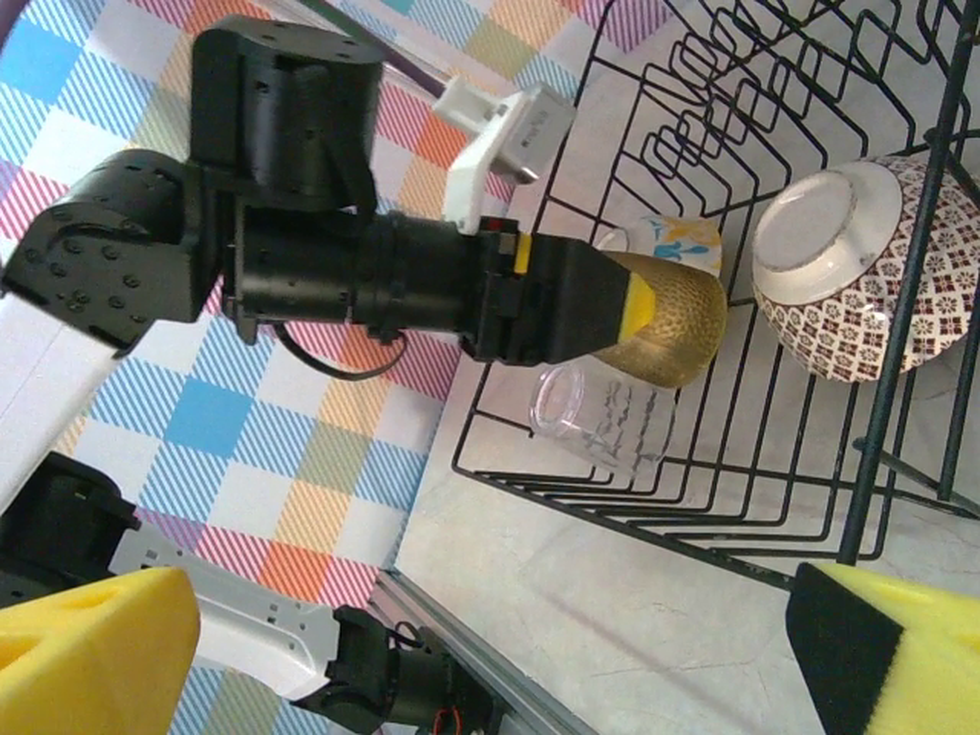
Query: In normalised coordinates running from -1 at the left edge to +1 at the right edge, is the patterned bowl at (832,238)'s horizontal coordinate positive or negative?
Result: positive
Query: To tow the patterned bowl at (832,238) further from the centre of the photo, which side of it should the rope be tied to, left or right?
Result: right
